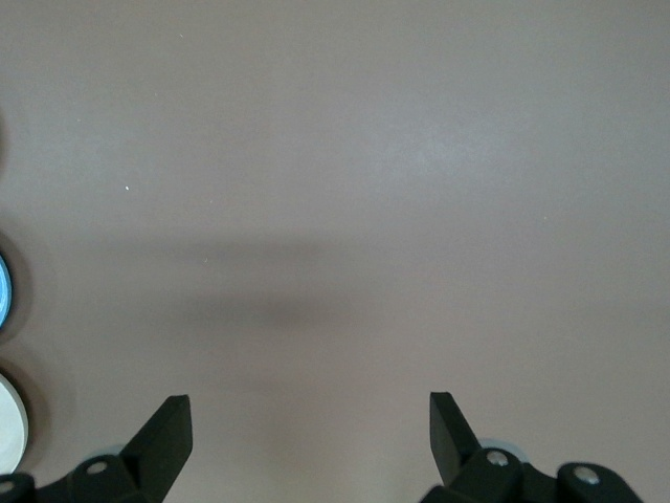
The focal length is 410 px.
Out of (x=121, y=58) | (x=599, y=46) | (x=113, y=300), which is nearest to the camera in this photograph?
(x=599, y=46)

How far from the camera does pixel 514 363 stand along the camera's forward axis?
1.851 ft

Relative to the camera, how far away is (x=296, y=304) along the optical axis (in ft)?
1.87

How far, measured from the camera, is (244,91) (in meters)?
0.53

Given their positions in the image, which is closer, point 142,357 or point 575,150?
point 575,150

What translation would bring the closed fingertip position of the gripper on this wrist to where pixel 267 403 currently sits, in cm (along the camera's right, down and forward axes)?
(-9.3, 16.3, 43.3)

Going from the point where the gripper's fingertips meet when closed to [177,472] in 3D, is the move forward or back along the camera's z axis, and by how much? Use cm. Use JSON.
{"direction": "back", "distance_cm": 2.9}

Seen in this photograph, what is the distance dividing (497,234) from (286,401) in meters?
0.38

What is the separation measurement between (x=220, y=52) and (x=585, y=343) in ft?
2.05

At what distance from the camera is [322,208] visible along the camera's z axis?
21.46 inches

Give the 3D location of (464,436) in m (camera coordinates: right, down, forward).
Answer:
(0.037, 0.053, 0.117)

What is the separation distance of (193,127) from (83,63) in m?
0.17

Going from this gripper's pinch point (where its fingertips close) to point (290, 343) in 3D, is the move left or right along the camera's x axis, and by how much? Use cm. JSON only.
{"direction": "left", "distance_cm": 5.7}

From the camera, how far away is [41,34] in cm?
52.9

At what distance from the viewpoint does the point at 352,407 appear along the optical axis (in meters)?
0.59

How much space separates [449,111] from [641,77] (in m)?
0.23

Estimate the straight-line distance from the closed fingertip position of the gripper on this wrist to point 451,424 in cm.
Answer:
6.1

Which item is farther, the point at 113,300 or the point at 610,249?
the point at 113,300

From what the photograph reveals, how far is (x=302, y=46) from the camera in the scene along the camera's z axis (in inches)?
20.19

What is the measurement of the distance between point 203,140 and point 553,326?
537 millimetres

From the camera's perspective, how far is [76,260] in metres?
0.58

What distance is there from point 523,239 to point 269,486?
0.52 metres

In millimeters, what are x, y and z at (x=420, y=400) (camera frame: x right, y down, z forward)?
(119, 213, 582)

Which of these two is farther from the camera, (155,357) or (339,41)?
(155,357)

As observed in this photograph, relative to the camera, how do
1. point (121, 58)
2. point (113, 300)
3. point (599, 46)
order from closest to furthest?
point (599, 46), point (121, 58), point (113, 300)

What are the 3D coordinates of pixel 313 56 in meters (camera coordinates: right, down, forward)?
(-0.031, -0.251, 0.514)

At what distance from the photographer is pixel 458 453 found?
0.377 ft
